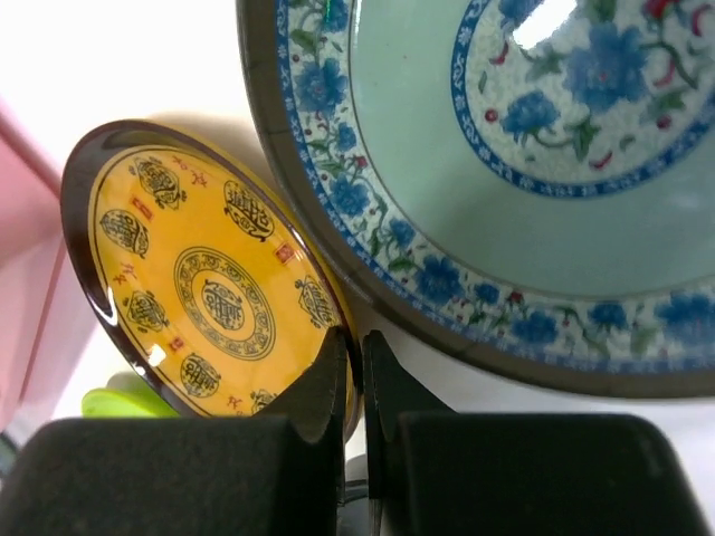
1. Tell me the distance from the viewpoint to pixel 664,287.
10.2 cm
2. Tell me the distance from the viewpoint to pixel 491,382.
13.7 cm
3. Tell me the distance from the viewpoint to pixel 277,121.
11.8 cm
4. Tell me the distance from the viewpoint to pixel 46,417.
38.9 cm
5. Tell me the distance from the viewpoint to pixel 516,142.
10.3 cm
6. Tell me the distance from the viewpoint to pixel 657,34.
8.2 cm
